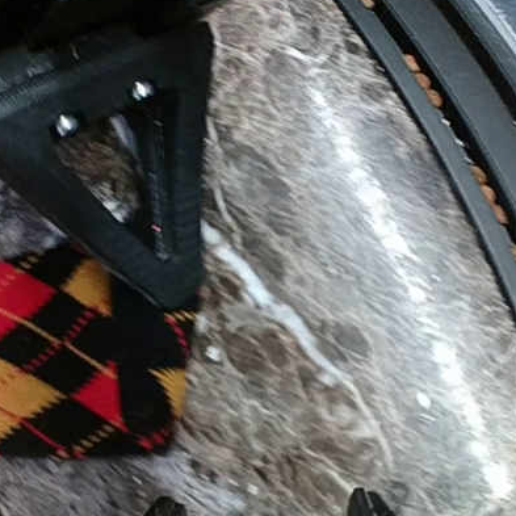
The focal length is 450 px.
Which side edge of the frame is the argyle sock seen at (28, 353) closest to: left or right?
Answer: left
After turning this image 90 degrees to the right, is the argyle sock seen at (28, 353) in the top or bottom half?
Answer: top
